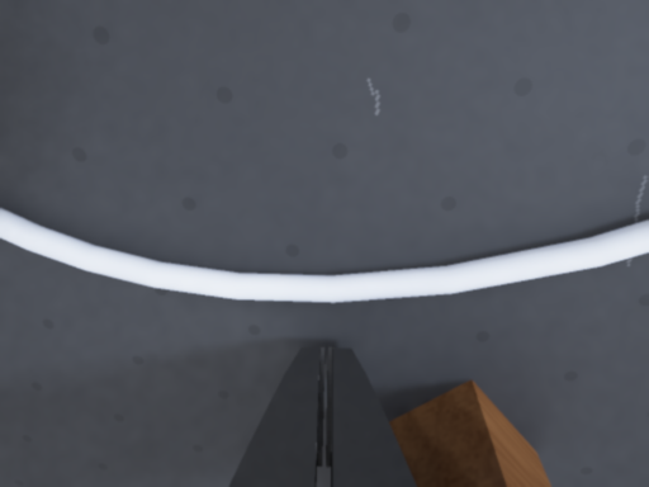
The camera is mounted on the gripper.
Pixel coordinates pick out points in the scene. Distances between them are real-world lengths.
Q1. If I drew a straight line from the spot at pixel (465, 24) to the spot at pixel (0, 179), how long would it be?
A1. Around 0.104 m

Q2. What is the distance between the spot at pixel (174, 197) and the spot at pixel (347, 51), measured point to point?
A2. Around 0.048 m

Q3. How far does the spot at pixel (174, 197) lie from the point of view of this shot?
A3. Around 0.091 m

